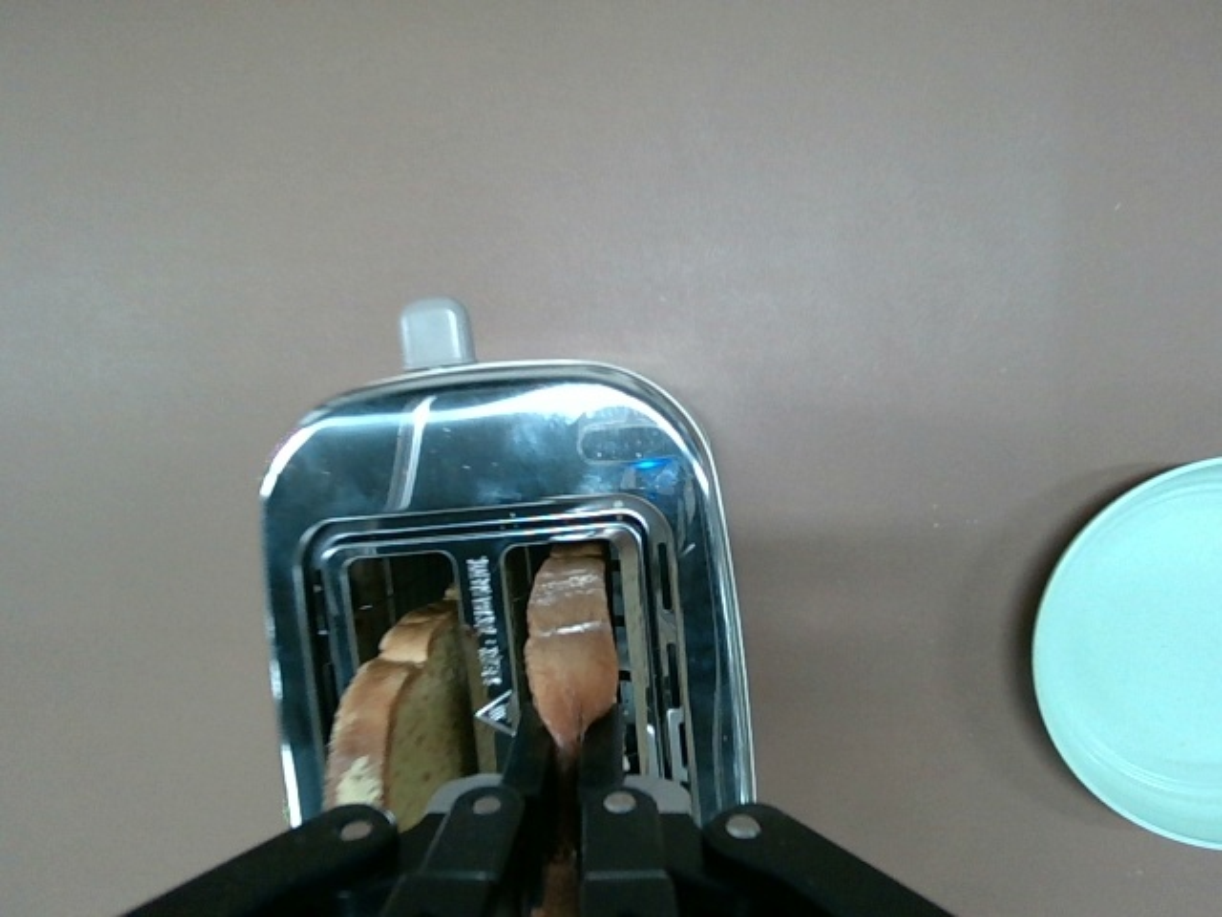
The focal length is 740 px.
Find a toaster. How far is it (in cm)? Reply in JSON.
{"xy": [434, 482], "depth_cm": 22.6}
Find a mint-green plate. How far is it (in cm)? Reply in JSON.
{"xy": [1127, 658], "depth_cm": 38.2}
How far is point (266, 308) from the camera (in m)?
0.420
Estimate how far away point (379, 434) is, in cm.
22.8
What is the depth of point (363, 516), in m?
0.230
